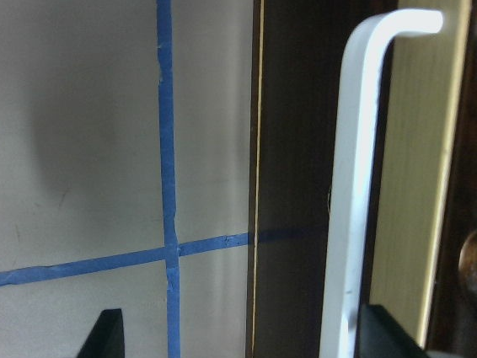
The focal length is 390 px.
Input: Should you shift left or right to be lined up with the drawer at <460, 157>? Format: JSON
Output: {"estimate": "right"}
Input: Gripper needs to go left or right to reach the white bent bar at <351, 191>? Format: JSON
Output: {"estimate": "right"}
